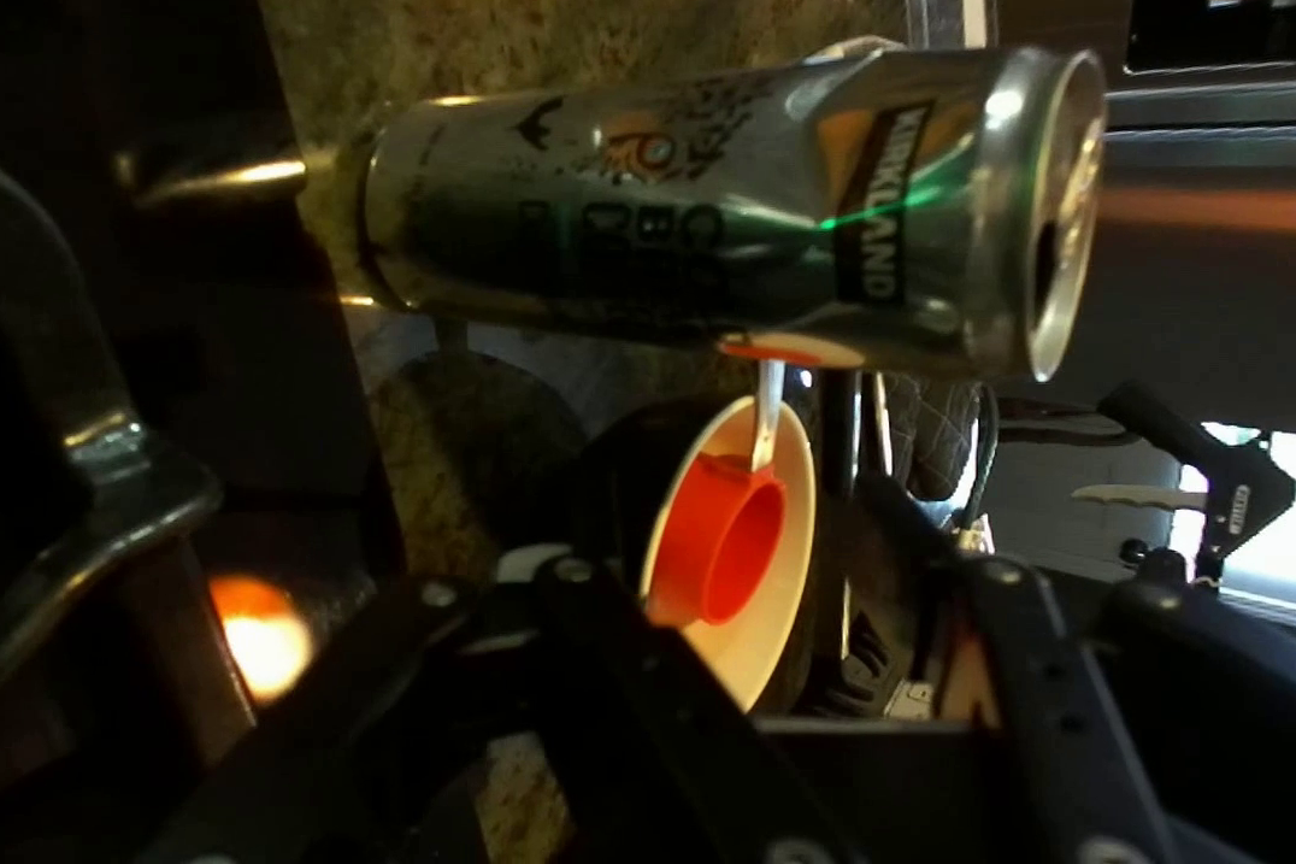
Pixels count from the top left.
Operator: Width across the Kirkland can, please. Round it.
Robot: 0.05 m
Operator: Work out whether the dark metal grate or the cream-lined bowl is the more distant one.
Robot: the cream-lined bowl
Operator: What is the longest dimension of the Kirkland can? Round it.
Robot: 0.17 m
